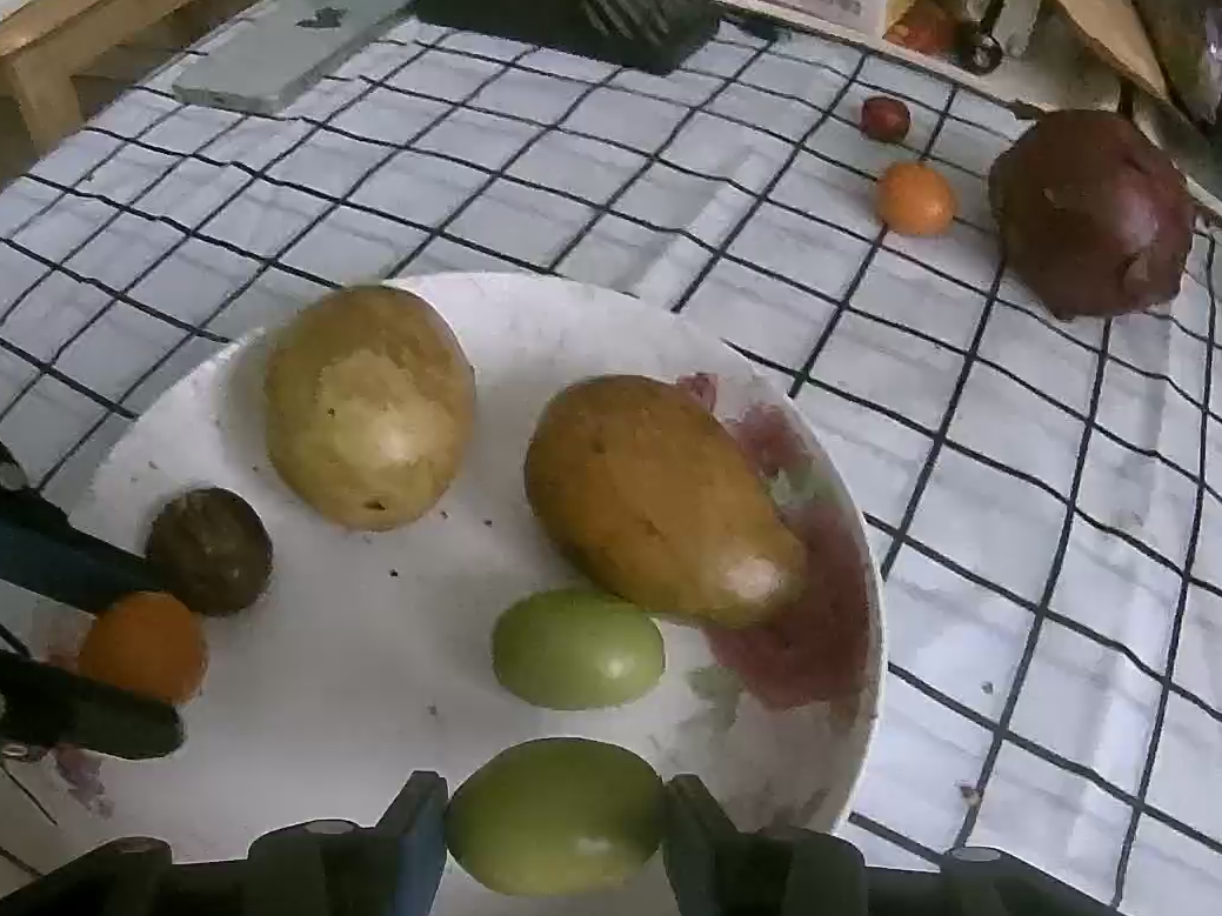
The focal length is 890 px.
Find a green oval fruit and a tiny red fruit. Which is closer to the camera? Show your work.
Green oval fruit: pixel (556, 817), depth: about 14.0 cm
Tiny red fruit: pixel (883, 116), depth: about 31.4 cm
Compare the depths: 14.0 < 31.4
Closer: green oval fruit
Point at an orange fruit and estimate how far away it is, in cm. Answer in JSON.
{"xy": [145, 642], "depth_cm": 16.3}
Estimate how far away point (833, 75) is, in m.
0.347
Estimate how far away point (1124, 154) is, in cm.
21.9
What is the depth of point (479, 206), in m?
0.303
